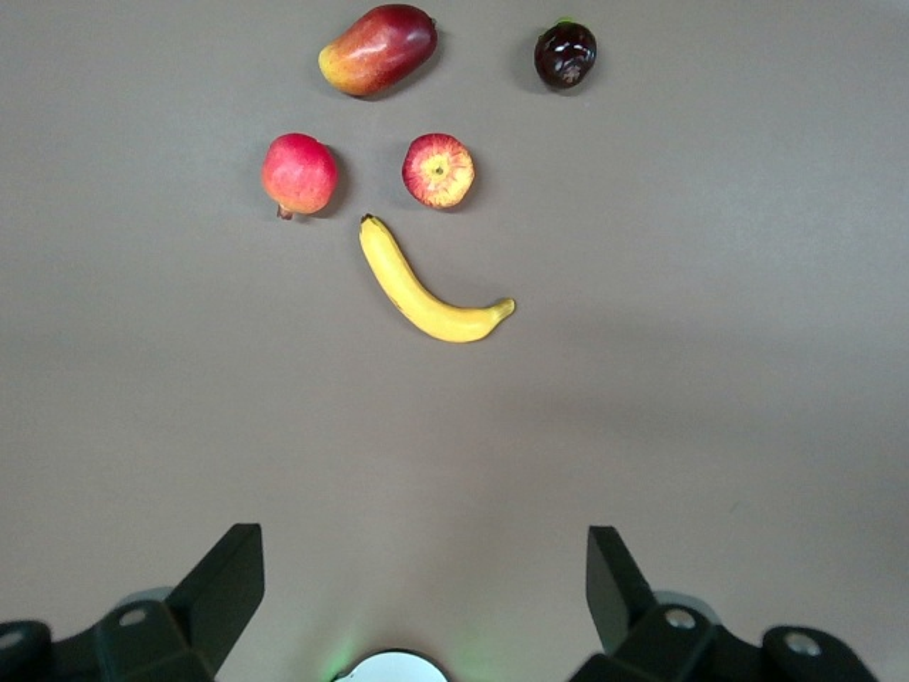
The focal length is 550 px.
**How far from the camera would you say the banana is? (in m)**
Approximately 0.603 metres.

